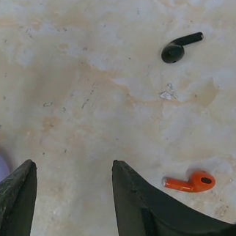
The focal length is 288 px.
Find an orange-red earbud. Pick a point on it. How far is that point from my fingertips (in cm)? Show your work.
Where the fingertips would meet: pixel (76, 166), depth ≈ 14.9 cm
Orange-red earbud: pixel (191, 182), depth ≈ 19.2 cm
Ahead = object depth - fingertip depth = 19.2 - 14.9 = 4.3 cm
Right of the fingertips ≈ 7.6 cm
Down from the fingertips ≈ 1.7 cm
Total distance = √(ahead² + right² + down²) = √(4.3² + 7.6² + 1.7²) = 8.9 cm
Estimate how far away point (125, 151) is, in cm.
20.5
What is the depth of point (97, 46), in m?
0.212
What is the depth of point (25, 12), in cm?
22.1
